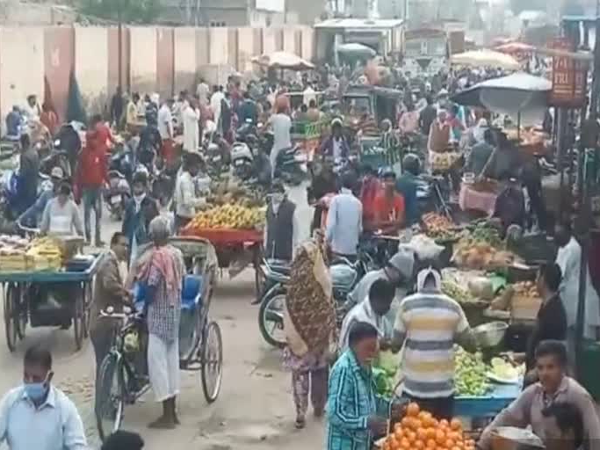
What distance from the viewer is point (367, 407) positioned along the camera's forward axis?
758cm

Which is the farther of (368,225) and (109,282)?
(368,225)

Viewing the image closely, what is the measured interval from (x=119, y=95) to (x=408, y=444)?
990 inches

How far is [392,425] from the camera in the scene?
25.2 feet

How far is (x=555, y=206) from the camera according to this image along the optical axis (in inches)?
724

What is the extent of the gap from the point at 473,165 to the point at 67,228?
27.3ft

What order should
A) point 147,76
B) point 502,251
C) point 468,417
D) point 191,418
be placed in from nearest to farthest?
point 468,417
point 191,418
point 502,251
point 147,76

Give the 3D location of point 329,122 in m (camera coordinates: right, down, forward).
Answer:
(0.64, -2.21, 28.68)

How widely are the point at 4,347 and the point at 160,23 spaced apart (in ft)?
126

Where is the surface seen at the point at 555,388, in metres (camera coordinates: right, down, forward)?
(1.33, 0.85, 6.93)

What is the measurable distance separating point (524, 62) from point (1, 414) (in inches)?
1434

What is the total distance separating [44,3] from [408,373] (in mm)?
40664

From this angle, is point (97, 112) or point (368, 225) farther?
point (97, 112)

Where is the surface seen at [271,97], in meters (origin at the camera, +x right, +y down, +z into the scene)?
(-0.79, -3.47, 36.09)

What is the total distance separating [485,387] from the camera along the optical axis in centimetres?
911

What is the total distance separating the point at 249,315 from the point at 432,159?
8520 mm

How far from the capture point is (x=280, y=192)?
14.7m

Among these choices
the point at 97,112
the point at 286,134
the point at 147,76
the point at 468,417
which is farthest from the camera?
the point at 147,76

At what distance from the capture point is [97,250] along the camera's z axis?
18.2 metres

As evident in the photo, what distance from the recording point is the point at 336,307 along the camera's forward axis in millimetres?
12478

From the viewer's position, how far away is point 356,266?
45.0ft

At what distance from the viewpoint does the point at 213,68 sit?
43.0 meters

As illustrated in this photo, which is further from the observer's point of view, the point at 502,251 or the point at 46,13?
the point at 46,13
